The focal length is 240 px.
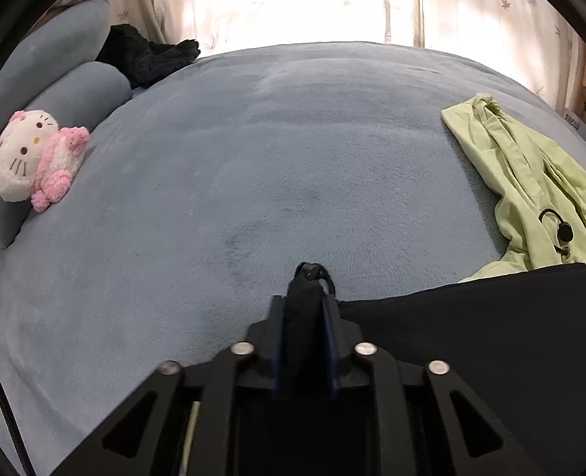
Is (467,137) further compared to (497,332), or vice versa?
(467,137)

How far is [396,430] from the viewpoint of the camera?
0.130 feet

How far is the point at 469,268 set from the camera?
0.385 ft

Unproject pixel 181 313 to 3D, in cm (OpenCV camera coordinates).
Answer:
(-6.5, 4.4, 12.5)

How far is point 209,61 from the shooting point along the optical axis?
0.539 m

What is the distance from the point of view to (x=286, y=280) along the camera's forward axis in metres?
0.132

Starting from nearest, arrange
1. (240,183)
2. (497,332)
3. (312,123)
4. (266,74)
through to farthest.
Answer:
(497,332) < (240,183) < (312,123) < (266,74)

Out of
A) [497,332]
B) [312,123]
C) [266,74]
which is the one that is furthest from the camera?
[266,74]

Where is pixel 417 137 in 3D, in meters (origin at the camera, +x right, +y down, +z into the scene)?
(0.122, -0.100, 0.201)

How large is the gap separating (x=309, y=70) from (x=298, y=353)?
0.441 meters

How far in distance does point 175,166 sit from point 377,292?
213 mm

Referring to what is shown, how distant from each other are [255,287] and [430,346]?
0.319 feet

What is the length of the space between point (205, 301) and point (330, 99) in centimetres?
26.9

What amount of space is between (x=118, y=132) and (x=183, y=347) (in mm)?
416

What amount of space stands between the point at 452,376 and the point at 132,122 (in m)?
0.508

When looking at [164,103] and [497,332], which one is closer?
[497,332]

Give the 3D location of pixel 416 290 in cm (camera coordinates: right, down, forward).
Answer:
(6.7, 2.9, 11.7)

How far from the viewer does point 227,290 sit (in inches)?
5.20

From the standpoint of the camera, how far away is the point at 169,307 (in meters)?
0.128

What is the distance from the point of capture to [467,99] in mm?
264

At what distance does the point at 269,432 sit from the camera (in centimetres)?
8.0

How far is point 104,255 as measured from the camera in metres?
0.157

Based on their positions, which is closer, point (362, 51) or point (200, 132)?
point (200, 132)
